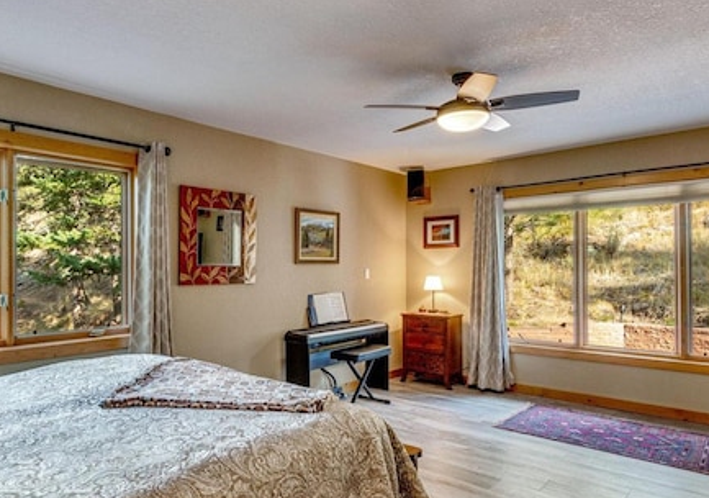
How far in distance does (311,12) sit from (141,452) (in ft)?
6.43

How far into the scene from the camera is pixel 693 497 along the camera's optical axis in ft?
9.32

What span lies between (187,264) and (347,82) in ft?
5.82

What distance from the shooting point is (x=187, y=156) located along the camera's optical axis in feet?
12.3

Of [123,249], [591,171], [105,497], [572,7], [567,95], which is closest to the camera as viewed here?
[105,497]

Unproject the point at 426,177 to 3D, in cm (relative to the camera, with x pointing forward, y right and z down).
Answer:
(595, 82, -82)

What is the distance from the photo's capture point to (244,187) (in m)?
4.19

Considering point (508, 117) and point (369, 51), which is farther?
point (508, 117)

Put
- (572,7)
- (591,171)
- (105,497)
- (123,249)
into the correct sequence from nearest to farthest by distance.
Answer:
(105,497) < (572,7) < (123,249) < (591,171)

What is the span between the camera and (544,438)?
378 cm

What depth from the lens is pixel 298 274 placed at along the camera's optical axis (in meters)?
4.70

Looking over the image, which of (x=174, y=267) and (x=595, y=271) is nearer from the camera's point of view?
(x=174, y=267)

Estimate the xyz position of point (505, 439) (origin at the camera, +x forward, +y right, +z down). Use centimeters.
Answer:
(373, 112, 145)

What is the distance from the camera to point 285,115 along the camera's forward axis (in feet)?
12.3

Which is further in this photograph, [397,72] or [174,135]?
[174,135]

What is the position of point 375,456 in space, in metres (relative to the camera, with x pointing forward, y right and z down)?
(1.78, 0.07, 0.77)

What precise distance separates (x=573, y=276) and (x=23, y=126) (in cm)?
486

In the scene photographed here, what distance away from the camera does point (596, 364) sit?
487 cm

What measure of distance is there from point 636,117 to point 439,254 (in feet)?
7.81

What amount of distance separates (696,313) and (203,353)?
4.21 meters

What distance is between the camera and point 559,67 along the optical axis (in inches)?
120

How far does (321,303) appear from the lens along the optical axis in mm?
4846

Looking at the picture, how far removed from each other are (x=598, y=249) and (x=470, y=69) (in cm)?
280
